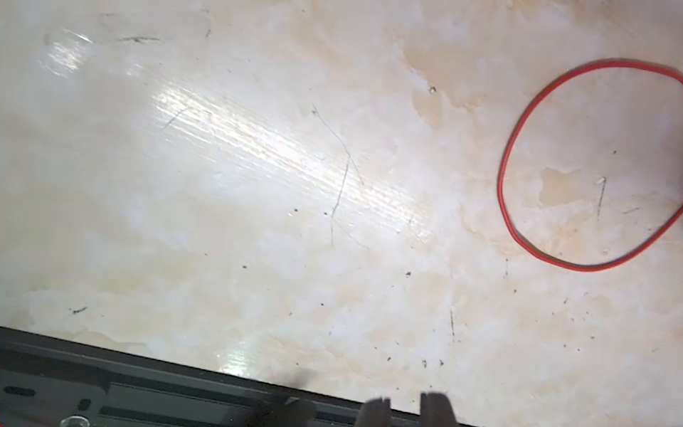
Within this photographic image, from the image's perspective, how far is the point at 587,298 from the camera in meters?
0.371

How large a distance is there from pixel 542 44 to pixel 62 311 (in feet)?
1.016

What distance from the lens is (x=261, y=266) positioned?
12.10 inches

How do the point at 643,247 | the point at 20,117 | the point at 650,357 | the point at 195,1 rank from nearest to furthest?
the point at 195,1, the point at 20,117, the point at 643,247, the point at 650,357

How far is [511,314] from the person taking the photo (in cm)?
36.7

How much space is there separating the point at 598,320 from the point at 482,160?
0.658 feet

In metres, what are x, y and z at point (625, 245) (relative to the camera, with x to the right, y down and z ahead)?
(0.217, 0.023, 0.345)

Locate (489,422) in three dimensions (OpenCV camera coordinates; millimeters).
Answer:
(136, 175, 442)

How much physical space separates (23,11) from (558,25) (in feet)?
0.842

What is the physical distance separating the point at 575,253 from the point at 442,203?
12.1 centimetres

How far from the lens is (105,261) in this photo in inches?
11.42

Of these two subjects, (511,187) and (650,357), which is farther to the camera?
(650,357)

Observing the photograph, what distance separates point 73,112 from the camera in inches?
9.49

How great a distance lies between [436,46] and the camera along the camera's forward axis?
0.243 m

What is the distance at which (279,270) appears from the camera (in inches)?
12.25

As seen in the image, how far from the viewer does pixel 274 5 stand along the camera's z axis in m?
0.223

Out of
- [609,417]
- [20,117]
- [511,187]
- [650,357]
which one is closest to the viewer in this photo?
[20,117]

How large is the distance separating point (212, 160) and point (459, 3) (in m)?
0.151

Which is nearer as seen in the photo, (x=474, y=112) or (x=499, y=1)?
(x=499, y=1)

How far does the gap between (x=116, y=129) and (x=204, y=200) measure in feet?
0.182

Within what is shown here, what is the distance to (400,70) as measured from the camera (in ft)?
0.813

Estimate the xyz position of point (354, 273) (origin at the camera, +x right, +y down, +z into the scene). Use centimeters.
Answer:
(1.1, 3.5, 32.1)
